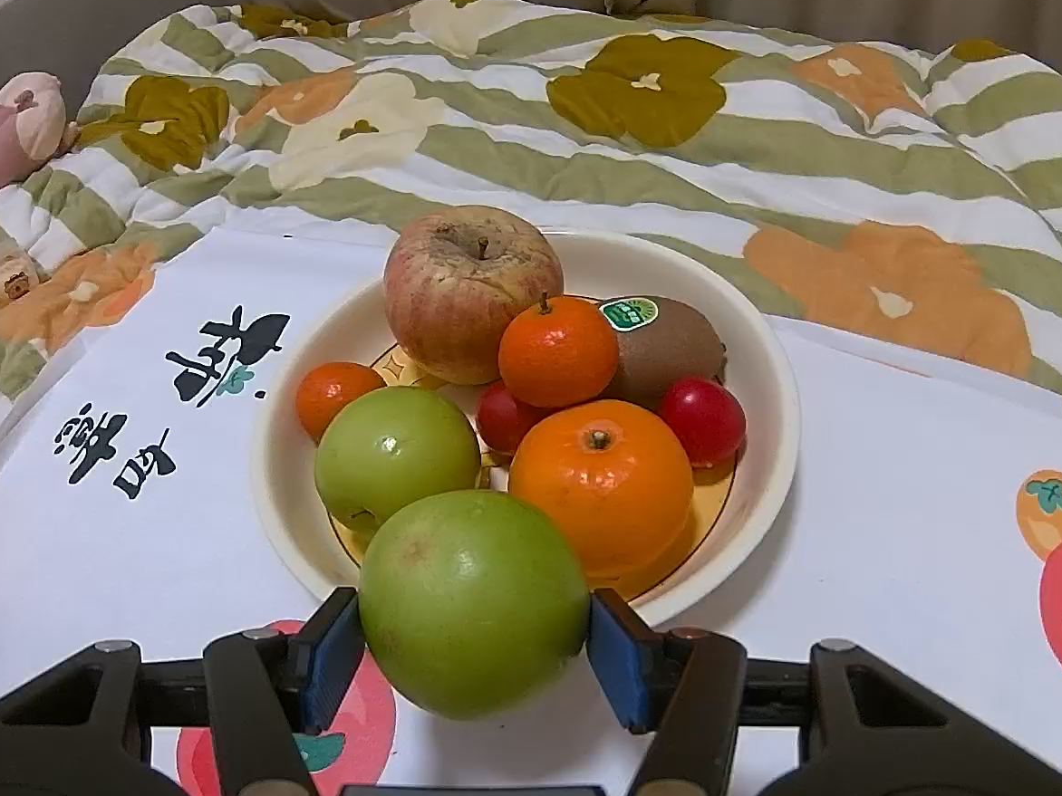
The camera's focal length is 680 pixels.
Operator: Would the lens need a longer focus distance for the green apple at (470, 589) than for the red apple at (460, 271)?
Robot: No.
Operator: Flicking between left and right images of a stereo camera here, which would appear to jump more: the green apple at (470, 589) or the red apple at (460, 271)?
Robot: The green apple.
